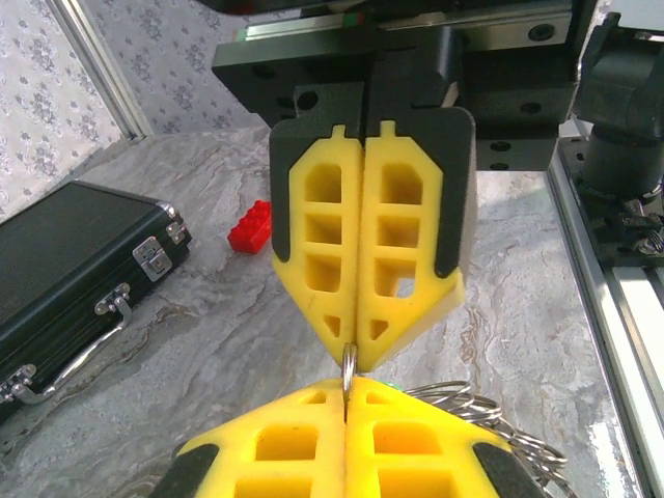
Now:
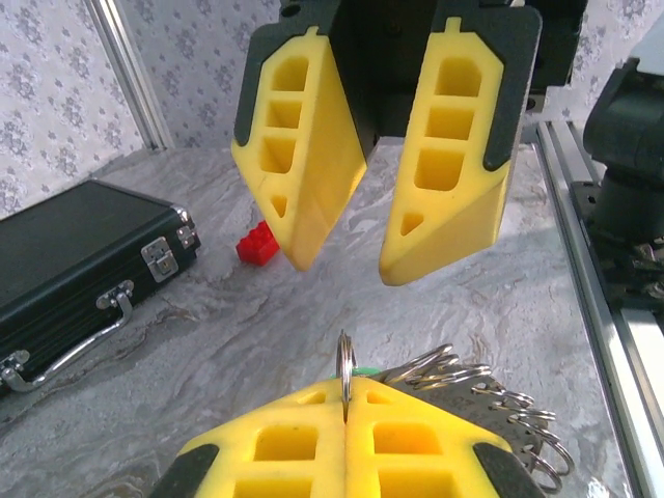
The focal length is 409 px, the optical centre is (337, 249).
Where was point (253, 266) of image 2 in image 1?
[247, 255]
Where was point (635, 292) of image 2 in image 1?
[626, 249]
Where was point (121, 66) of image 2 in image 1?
[87, 54]
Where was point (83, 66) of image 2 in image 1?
[47, 59]
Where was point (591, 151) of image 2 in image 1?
[578, 112]
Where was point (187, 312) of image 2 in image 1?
[186, 309]
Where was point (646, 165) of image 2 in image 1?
[633, 122]
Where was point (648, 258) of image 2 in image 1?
[638, 214]
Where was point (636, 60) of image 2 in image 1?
[617, 16]
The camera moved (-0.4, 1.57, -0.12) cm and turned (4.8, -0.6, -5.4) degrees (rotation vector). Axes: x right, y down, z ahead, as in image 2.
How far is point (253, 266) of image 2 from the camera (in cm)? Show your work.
In image 1: (247, 255)
Lens distortion: small
With the camera's turn undone = (247, 255) rotated by (-4.8, 0.6, 5.4) degrees = (249, 281)
Shift in y = 281 - 266 = 15 px
Pixels from centre = 281 - 249 = 32 px
Depth = (focal length × move down - pixels from centre × move ahead) / shift = (409 × 1.57 - 32 × (-0.12)) / 15 = (642.13 - (-3.84)) / 15 = 645.97 / 15 = 43.1 cm
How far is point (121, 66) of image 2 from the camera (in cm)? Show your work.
In image 1: (87, 54)
Lens distortion: small
With the camera's turn undone = (87, 54) rotated by (-4.8, 0.6, 5.4) degrees = (119, 74)
Shift in y = 74 - 66 = 8 px, too small to triangulate
Depth ≈ 75.3 cm
